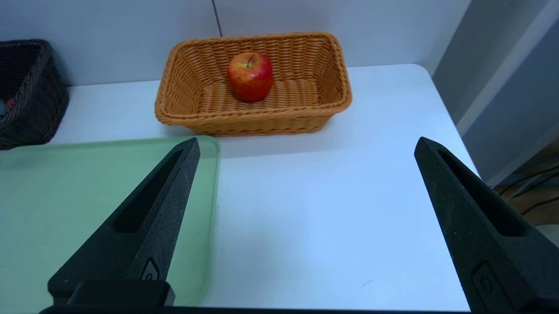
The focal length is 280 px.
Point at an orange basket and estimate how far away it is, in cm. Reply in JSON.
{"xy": [197, 103], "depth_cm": 52.4}
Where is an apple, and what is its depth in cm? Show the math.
Position in the image: (249, 69)
Edge pixels: (250, 52), (250, 101)
Size in pixels = 101 − 52 = 49 px
Physical size ≈ 8.1 cm
Distance = focal length × physical size ÷ size in pixels = 280 × 8.1 ÷ 49 = 46.3 cm
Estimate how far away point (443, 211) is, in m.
0.097
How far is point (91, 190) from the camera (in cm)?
44.3
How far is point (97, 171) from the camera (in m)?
0.462
